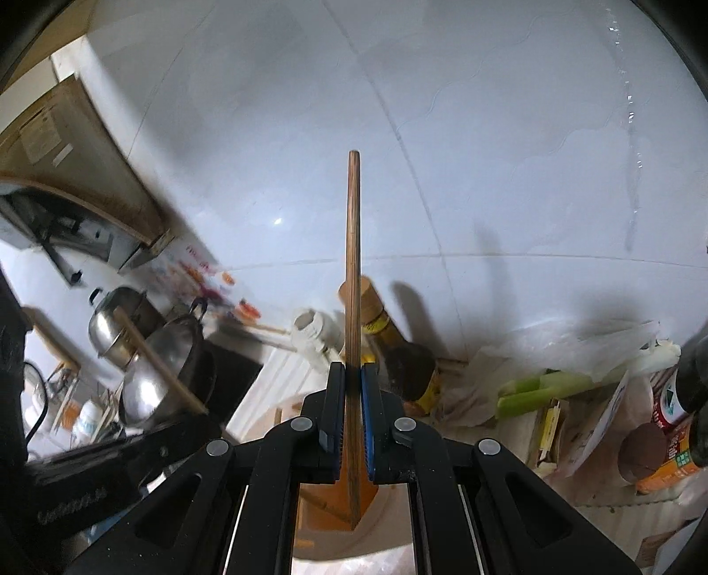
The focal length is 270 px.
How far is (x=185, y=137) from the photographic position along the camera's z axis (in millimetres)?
231

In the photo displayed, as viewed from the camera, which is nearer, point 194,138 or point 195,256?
point 194,138

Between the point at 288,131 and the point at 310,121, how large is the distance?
25 mm

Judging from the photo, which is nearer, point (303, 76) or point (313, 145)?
point (303, 76)

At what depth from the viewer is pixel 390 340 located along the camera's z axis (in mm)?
272

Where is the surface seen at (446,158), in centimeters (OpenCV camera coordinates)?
(6.2, -9.3, 15.4)

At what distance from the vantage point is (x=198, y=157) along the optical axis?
0.250m

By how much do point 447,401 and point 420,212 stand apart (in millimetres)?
247

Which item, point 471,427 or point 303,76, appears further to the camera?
point 471,427

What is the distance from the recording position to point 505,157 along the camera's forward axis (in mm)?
133

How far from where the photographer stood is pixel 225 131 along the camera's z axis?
207 millimetres

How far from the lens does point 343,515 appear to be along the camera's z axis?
13.7cm

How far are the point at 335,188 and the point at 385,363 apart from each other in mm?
185

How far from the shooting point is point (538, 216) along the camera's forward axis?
0.492ft

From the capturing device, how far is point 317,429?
0.257ft

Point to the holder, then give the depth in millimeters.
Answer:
[390,531], 142 millimeters

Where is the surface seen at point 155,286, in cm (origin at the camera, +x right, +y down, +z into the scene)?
(-86.7, -6.1, 97.8)

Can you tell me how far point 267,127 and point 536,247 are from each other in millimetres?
236
